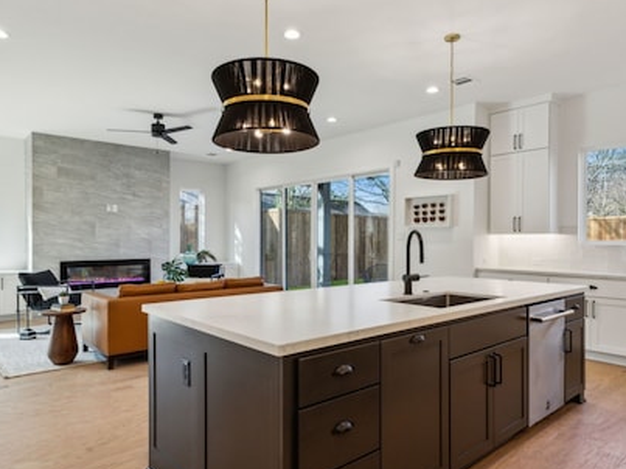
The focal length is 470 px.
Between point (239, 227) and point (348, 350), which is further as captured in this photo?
point (239, 227)

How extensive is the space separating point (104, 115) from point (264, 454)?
5688mm

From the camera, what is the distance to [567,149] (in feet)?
17.4

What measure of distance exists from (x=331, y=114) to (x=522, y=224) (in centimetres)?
267

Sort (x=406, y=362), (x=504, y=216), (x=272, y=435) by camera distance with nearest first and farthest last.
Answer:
(x=272, y=435), (x=406, y=362), (x=504, y=216)

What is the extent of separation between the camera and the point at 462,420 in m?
2.38

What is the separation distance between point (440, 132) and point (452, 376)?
1661 millimetres

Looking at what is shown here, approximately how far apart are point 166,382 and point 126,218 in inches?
253

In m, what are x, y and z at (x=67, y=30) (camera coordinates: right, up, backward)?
(-1.89, 1.57, -3.63)

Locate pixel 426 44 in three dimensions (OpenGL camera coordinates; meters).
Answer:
(0.93, 1.56, -3.89)

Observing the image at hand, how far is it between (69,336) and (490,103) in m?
5.27

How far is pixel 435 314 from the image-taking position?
2.20 meters

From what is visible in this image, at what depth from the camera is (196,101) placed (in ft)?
18.1

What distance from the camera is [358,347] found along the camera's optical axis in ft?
6.08

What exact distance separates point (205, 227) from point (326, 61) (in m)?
5.88

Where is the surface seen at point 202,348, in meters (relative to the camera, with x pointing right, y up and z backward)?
(-0.48, -0.50, -2.00)

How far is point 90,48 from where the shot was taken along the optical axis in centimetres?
398

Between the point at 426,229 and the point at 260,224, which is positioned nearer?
the point at 426,229

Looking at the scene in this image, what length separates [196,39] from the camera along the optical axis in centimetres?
379

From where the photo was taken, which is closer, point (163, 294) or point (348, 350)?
point (348, 350)

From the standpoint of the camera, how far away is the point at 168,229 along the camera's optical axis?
8.61 metres

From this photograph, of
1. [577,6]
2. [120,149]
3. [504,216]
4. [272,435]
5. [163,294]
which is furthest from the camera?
[120,149]

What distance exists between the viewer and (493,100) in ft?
17.7
